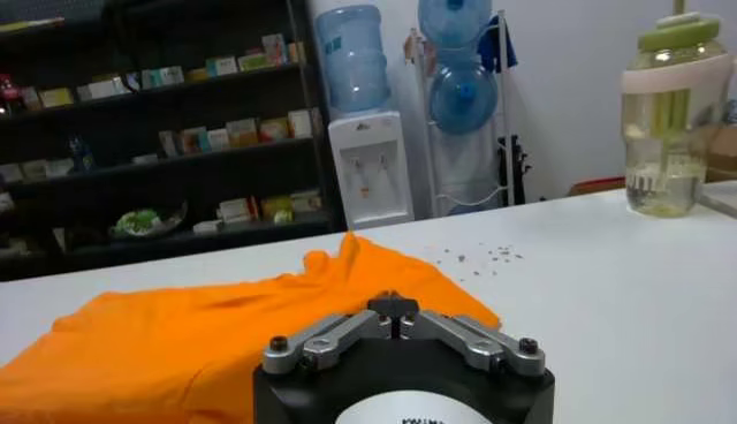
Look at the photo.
**50 cm — is the spot at pixel (x=504, y=324) closer than that to the camera? Write 1 for yes and 0 for no.**
1

**What's the camera's distance to the shirt at (x=185, y=335)?**
41 cm

**How far into the scene is the spot at pixel (x=221, y=126), counting from the camera?**
190 cm

**how far away is the shirt at (x=185, y=335) from the spot at pixel (x=454, y=263)**
32 cm

**How much distance lies between the spot at pixel (x=30, y=148) and the spot at pixel (x=221, y=126), point to point?**
104 cm

